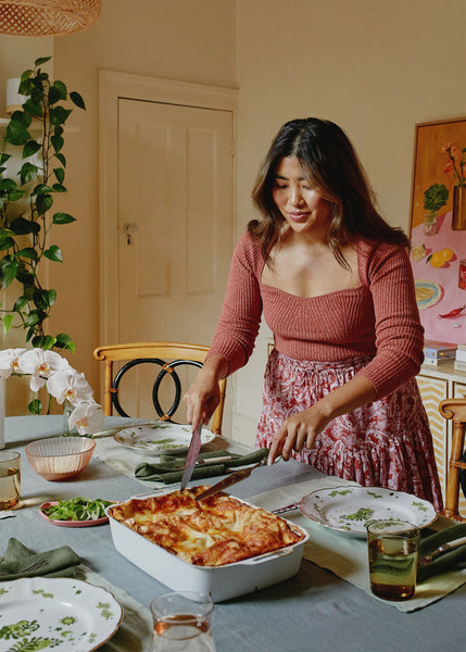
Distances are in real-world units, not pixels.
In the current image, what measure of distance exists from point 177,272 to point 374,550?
133 inches

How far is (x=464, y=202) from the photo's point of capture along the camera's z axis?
3.27 metres

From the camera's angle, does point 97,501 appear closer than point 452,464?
Yes

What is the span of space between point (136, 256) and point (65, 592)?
10.6 feet

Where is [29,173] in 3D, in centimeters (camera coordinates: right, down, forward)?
(-89, -67, 322)

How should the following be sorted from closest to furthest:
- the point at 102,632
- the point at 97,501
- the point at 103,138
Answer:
the point at 102,632, the point at 97,501, the point at 103,138

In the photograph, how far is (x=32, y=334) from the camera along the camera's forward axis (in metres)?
3.34

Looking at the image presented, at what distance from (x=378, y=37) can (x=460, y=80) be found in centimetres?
59

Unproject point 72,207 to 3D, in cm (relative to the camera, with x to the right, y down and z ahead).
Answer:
(-86, -63, 394)

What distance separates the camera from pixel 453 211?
3.30 metres

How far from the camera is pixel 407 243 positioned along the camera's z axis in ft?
6.18

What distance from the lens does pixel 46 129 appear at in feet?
11.0

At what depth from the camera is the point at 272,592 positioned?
109 centimetres

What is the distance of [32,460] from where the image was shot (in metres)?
1.56

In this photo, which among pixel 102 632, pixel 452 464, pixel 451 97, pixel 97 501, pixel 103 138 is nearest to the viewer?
pixel 102 632

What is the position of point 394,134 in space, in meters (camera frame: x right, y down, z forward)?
(0.78, -0.92, 3.55)

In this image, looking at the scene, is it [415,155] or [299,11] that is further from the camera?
[299,11]

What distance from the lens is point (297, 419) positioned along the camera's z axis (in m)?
1.45

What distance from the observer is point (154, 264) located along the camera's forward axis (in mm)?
4250

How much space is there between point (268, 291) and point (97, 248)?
2259 millimetres

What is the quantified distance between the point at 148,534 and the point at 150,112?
3.39 metres

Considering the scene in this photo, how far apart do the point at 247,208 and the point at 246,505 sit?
338 centimetres

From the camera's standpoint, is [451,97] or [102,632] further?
[451,97]
